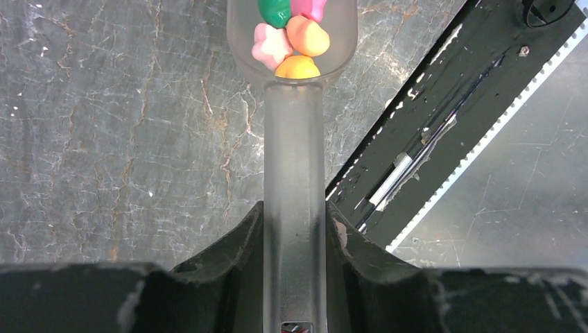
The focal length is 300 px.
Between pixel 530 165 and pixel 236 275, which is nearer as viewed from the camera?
pixel 236 275

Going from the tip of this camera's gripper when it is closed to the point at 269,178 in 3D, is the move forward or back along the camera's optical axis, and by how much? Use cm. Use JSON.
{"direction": "back", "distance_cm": 3.0}

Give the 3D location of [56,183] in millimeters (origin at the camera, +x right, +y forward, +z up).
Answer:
(-237, 290, -16)

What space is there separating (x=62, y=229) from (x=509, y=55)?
501 mm

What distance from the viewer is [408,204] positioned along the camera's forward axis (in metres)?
0.368

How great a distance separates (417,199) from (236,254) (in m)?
0.328

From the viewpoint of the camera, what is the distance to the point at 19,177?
11.12 inches

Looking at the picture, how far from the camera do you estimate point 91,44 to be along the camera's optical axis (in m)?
0.249

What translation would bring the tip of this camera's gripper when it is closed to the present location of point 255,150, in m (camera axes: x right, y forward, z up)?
(-0.043, 0.162, 0.036)

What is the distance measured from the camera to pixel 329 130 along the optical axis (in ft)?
1.034

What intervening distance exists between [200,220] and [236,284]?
29.1cm

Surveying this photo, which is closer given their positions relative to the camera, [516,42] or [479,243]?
[516,42]

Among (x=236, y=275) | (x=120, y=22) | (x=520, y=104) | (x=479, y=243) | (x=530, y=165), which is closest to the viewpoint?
(x=236, y=275)

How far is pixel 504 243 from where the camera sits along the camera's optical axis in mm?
423

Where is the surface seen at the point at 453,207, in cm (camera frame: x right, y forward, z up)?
(19.8, 38.2, -5.1)

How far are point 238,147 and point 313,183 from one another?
0.200 meters

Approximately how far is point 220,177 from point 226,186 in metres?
0.012

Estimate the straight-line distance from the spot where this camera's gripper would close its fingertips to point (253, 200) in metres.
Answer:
0.192

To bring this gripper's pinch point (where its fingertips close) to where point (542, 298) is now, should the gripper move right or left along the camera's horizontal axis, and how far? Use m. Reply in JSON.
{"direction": "right", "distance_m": 0.028}

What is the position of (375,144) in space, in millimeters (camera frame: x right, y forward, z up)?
(84, 331, 25)

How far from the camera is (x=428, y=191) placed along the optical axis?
0.365 m

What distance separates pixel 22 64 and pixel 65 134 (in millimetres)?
62

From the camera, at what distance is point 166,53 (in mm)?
261

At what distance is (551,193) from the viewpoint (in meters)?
0.401

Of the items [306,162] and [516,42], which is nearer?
[306,162]

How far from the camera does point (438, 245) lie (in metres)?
0.404

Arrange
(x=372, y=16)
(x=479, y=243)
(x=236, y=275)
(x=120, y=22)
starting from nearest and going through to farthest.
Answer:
(x=236, y=275)
(x=120, y=22)
(x=372, y=16)
(x=479, y=243)
